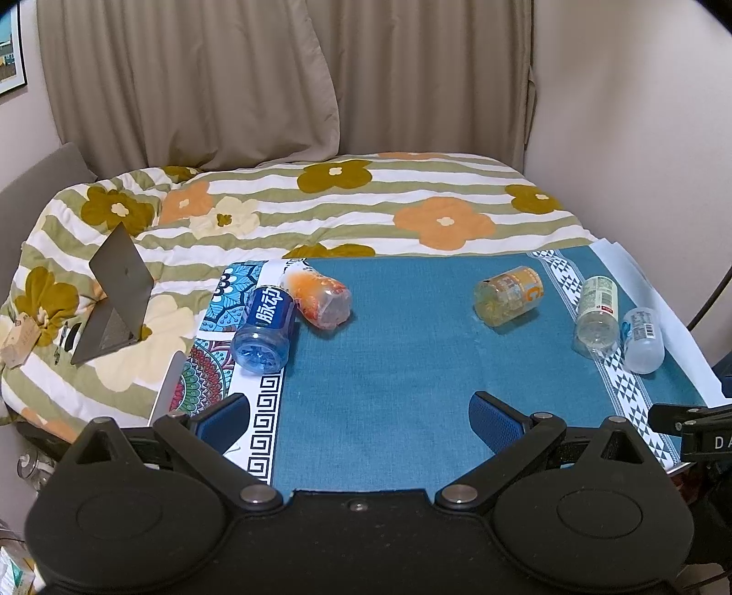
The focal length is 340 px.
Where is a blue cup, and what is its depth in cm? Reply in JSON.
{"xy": [264, 331], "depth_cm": 34.5}
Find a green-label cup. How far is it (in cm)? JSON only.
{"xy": [597, 316], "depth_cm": 34.5}
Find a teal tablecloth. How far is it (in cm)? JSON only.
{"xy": [389, 366], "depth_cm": 37.9}
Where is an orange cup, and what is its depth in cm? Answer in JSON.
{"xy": [323, 298], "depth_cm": 38.6}
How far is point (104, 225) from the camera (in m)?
0.893
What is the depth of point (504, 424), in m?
0.107
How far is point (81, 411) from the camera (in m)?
0.547
